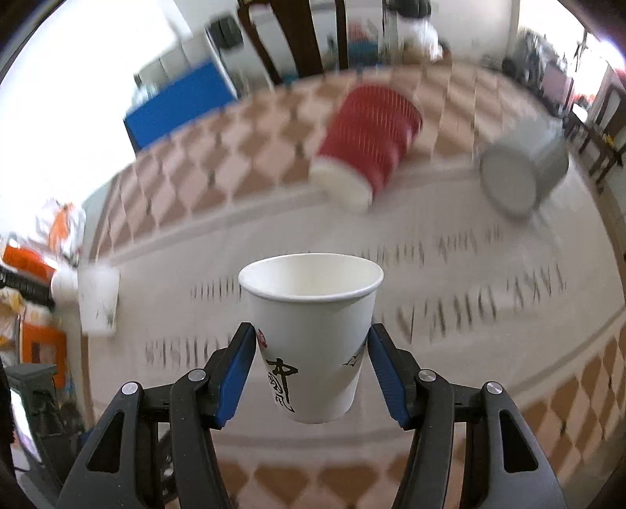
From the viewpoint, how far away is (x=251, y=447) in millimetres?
169

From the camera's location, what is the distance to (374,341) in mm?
102

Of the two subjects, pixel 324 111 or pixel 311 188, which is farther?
pixel 324 111

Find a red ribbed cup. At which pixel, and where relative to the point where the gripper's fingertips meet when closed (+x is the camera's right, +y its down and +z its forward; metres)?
(368,141), offset (0.046, -0.138, 0.045)

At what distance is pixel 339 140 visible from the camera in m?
0.171

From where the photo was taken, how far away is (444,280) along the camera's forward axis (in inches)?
7.27

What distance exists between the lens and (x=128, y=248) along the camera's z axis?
28.5 cm

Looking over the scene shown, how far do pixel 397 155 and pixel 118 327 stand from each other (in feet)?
1.305

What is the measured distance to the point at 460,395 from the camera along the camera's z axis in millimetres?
65

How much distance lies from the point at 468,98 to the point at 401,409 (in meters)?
0.423

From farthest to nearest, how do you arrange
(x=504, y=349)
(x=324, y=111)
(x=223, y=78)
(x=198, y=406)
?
(x=223, y=78)
(x=324, y=111)
(x=504, y=349)
(x=198, y=406)

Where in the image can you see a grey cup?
(524,168)

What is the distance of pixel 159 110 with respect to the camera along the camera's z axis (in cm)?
67.9

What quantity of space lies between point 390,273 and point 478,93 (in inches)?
14.62

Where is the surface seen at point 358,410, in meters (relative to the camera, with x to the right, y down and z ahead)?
(0.038, 0.115, 0.166)

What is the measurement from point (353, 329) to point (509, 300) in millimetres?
177

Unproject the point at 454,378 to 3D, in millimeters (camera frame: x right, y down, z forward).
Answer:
(117, 91, 157)

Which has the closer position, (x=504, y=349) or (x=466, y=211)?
(x=504, y=349)

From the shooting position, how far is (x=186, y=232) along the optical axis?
0.863ft
